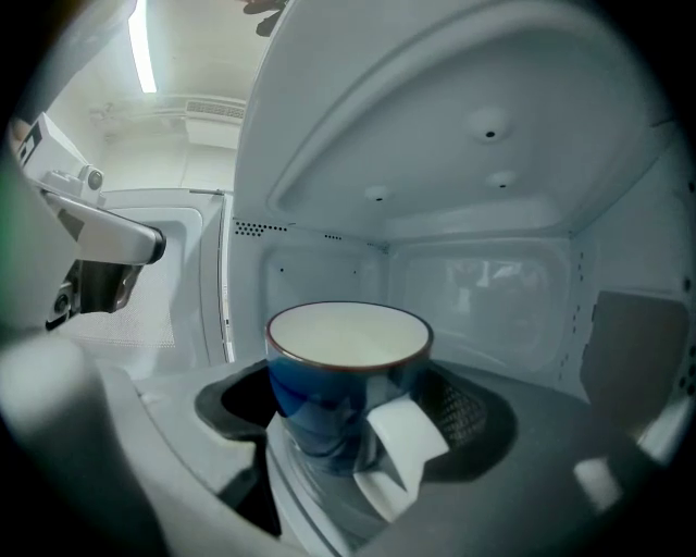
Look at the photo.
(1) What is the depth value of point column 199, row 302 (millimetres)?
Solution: 152 mm
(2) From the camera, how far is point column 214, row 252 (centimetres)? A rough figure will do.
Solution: 16 cm
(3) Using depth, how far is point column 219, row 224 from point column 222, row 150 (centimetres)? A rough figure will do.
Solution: 353 cm
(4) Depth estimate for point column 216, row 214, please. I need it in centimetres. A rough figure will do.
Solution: 15 cm
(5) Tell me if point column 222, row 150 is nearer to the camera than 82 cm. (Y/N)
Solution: N
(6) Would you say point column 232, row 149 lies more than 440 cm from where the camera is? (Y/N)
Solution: N
